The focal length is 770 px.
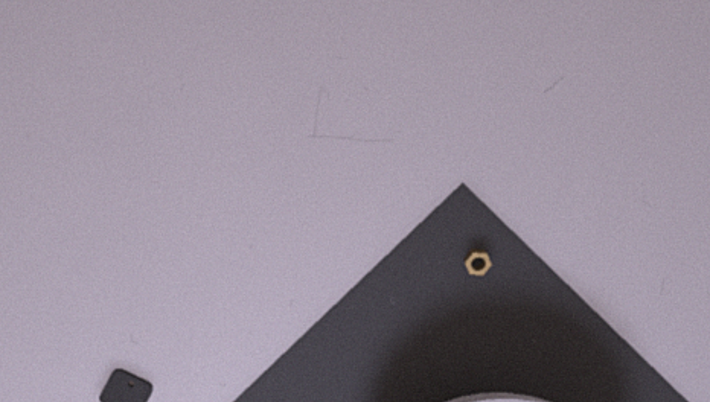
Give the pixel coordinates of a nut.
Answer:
[479,268]

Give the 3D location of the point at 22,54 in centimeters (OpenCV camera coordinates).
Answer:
(-17.3, -7.6, 39.8)

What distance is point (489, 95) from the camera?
417 millimetres

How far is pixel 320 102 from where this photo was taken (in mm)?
413

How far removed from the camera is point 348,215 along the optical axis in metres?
0.432

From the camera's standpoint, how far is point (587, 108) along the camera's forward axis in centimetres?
42.1

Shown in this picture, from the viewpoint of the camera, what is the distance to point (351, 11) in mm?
401

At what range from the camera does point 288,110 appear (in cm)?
41.4

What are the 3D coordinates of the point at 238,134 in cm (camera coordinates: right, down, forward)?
(-6.3, -3.6, 41.6)

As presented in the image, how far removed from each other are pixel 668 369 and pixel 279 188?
25.8 cm

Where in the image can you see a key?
(122,399)

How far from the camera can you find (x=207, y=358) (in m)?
0.454

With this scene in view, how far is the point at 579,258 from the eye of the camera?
446mm
